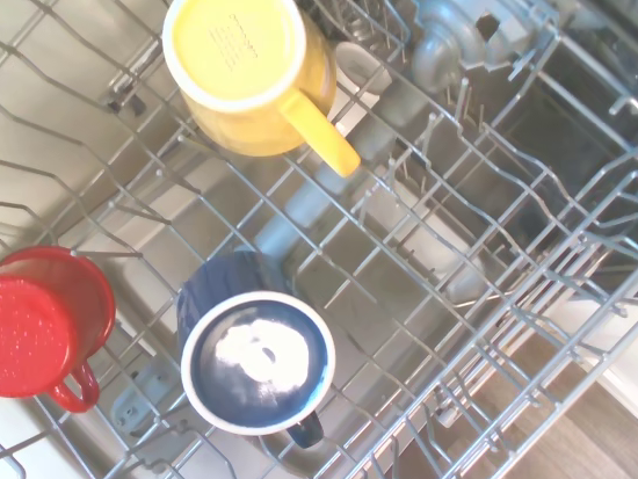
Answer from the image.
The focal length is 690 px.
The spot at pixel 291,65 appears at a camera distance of 39cm.
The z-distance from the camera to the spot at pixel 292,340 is 37cm.
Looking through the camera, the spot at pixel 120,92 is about 54cm away.
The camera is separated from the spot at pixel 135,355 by 54cm.
